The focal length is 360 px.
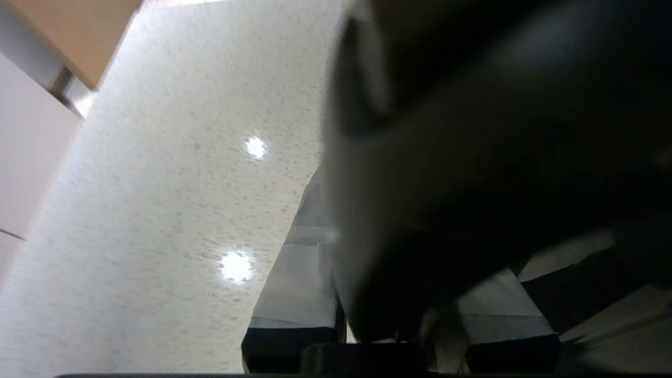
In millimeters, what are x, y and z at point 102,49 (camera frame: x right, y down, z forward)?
(-1189, -711, 1847)

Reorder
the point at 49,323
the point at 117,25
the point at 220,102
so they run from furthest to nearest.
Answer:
the point at 117,25 → the point at 220,102 → the point at 49,323

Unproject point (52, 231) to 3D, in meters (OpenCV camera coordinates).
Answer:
(-0.255, 0.039, 0.326)

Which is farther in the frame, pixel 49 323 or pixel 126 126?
pixel 126 126

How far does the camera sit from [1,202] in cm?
126.7

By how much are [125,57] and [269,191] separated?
0.285m

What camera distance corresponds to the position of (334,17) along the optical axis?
41.5cm

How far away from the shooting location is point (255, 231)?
0.968ft

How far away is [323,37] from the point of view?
398 millimetres

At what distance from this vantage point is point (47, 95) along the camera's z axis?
1.435 meters

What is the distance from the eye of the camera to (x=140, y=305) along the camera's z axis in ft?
0.914

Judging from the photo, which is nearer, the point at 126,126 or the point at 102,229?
the point at 102,229

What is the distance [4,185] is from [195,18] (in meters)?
1.299

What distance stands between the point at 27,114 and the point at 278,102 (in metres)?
1.494

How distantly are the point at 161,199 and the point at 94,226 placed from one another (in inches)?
2.47

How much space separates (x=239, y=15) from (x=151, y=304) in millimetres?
345

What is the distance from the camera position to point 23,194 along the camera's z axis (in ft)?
4.397

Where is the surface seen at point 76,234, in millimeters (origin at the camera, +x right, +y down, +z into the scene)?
(-229, 40, 321)

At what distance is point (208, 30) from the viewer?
43.9cm

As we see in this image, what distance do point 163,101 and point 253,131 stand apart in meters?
0.119

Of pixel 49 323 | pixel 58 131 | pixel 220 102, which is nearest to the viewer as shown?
pixel 49 323

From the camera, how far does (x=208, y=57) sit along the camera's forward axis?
41.3 centimetres

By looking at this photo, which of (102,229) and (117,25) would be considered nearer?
(102,229)
